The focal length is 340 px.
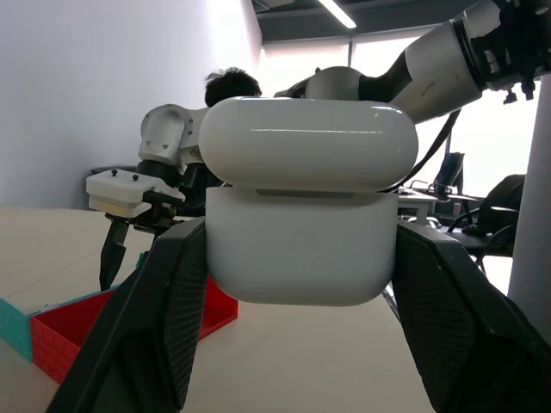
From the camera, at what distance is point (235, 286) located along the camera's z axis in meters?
0.088

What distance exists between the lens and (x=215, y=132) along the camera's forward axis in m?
0.077

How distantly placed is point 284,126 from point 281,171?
0.010 metres

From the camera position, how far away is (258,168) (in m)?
0.078

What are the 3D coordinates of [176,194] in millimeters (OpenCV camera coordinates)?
(-98, -13, 341)

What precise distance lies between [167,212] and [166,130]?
8.9 cm

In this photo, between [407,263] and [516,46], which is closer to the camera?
[407,263]

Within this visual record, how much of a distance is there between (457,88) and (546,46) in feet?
0.200

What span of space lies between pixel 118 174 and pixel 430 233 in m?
0.300

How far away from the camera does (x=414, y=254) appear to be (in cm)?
8.1

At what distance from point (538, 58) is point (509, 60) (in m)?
0.018

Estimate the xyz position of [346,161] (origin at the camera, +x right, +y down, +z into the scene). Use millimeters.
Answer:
(16, -10, 75)

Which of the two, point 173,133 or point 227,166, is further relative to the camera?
point 173,133

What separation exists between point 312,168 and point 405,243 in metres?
0.032

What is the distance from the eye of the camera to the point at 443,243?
0.076m

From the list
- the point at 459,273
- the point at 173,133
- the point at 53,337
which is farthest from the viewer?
the point at 173,133

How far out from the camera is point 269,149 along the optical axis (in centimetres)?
7.5

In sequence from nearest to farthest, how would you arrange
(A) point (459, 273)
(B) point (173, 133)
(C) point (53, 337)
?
(A) point (459, 273)
(C) point (53, 337)
(B) point (173, 133)

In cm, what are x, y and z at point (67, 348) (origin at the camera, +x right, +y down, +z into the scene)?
(-14.7, 10.0, 24.0)

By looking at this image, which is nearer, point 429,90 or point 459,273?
point 459,273

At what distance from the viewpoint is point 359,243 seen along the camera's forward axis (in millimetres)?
84

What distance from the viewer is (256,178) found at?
0.261ft

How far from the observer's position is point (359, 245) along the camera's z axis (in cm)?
8.4
